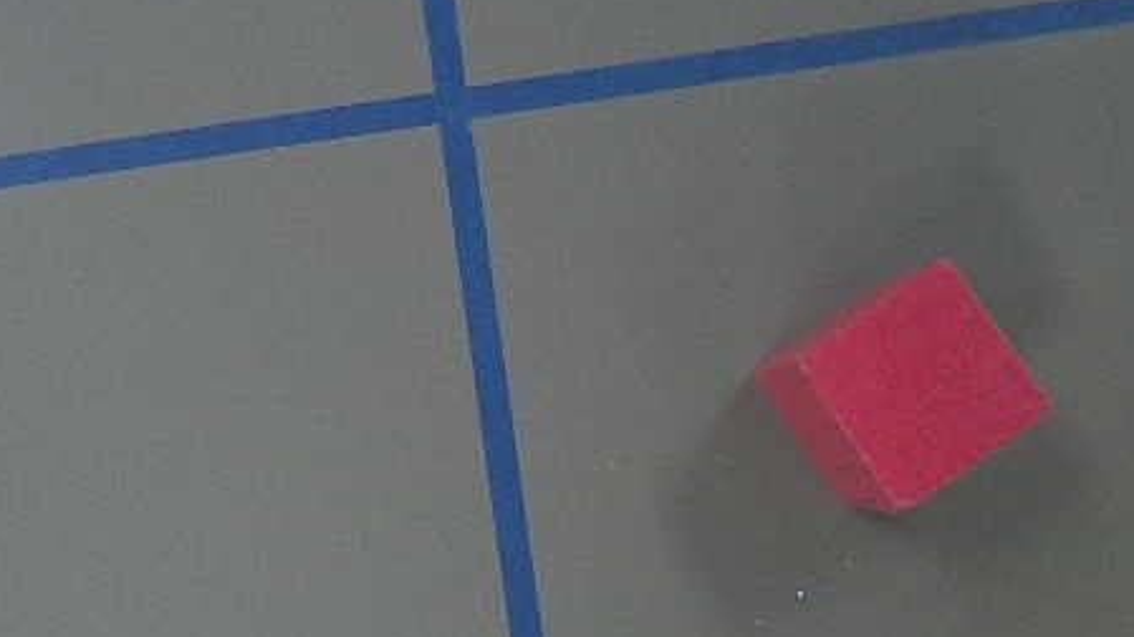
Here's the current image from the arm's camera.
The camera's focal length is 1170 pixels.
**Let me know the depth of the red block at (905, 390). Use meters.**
Approximately 0.308 meters.

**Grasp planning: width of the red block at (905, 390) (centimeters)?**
Approximately 6.0 centimeters.

